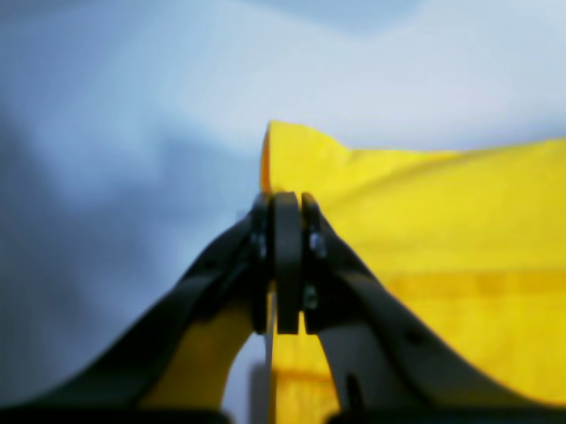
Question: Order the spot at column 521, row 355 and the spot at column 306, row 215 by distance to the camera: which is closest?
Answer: the spot at column 306, row 215

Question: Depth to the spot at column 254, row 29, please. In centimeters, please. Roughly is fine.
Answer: approximately 25 cm

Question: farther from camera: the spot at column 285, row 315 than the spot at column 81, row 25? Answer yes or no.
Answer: no

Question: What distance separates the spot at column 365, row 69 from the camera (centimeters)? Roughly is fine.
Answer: approximately 22 cm

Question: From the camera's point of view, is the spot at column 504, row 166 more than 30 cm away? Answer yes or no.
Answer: no

